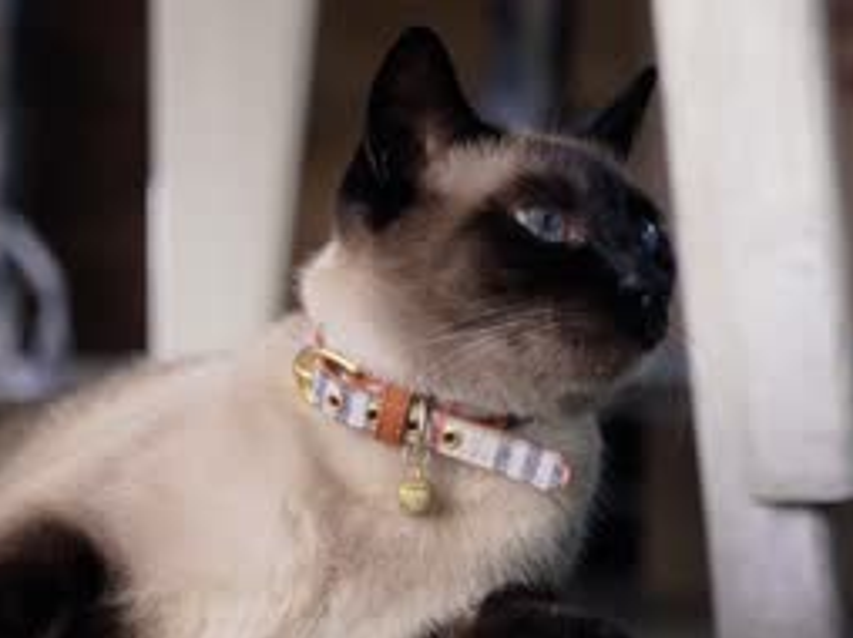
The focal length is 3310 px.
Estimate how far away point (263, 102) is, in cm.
128.7
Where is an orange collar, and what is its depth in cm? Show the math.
Pixel: (421, 428)
Edge pixels: (293, 371), (565, 485)
Size in the image = sqrt((565 - 293)**2 + (485 - 371)**2) = 295 px
Real size ~ 9.3 cm
Distance = focal length * real size / size in the image = 3310 * 9.3 / 295 = 104.3 cm
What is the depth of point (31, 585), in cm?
101.7
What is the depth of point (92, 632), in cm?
105.4
